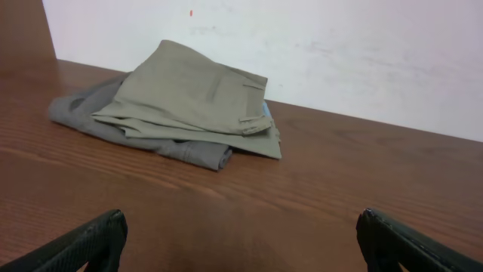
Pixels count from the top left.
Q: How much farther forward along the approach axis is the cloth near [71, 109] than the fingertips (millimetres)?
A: approximately 296 millimetres
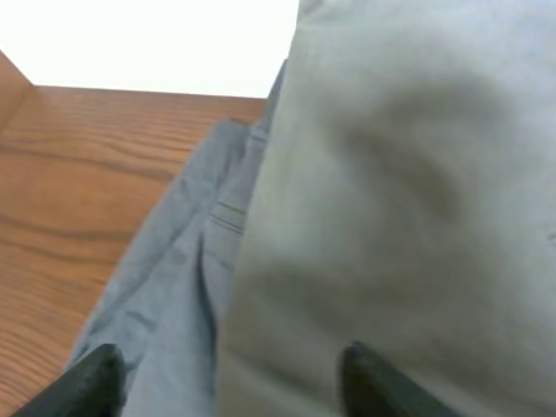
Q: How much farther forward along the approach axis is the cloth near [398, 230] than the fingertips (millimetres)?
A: approximately 84 millimetres
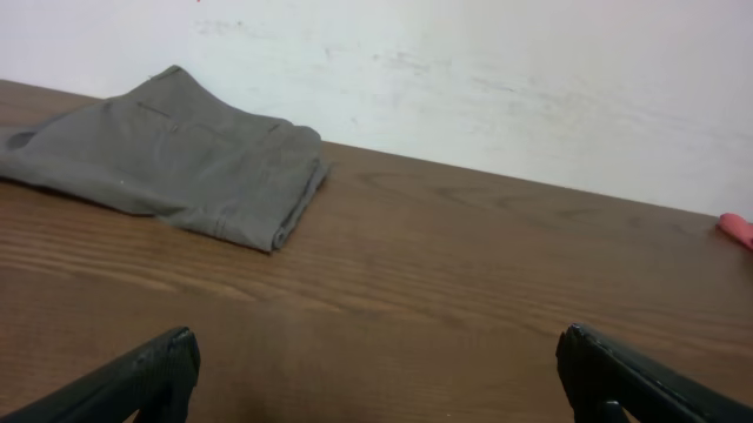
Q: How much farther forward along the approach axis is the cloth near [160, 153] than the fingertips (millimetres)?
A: approximately 316 millimetres
